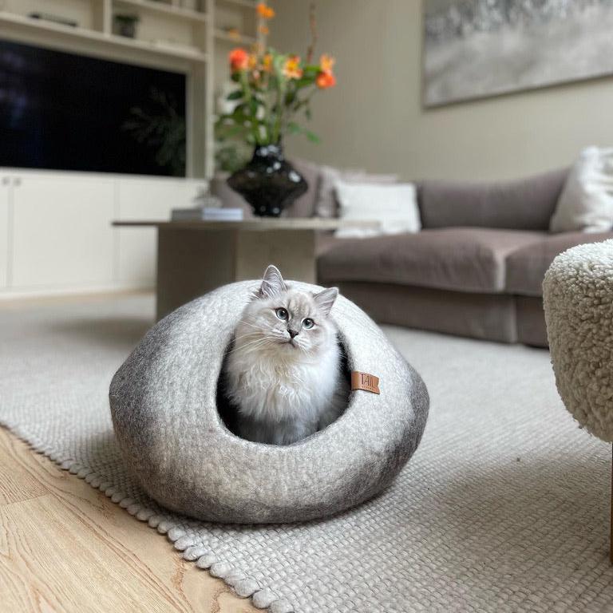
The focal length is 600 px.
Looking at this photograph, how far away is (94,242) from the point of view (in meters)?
4.53

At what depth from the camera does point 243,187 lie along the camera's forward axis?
238 centimetres

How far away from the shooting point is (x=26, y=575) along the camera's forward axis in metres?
0.83

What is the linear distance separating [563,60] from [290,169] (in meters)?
2.02

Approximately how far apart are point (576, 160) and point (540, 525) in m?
2.50

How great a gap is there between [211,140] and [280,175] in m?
2.99

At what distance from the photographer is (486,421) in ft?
5.10

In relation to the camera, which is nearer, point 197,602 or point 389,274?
point 197,602

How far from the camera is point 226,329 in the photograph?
1.07 m

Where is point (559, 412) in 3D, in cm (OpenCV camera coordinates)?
(69, 29, 163)

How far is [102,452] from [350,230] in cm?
248

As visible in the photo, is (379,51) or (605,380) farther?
(379,51)

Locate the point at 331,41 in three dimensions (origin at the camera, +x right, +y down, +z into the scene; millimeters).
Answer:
(201, -2119, 4805)

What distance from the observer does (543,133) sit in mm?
3600

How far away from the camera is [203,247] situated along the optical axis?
246 centimetres

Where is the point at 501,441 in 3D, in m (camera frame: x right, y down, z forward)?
(0.45, 0.32, 1.40)

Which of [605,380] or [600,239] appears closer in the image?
[605,380]

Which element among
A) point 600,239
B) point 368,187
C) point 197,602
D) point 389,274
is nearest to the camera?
point 197,602

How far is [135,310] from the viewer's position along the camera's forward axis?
3.42 meters

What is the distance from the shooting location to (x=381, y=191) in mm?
3582

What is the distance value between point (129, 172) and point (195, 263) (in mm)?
2651

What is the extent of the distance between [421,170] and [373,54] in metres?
0.99

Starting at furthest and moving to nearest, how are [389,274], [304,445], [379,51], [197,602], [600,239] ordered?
[379,51], [389,274], [600,239], [304,445], [197,602]
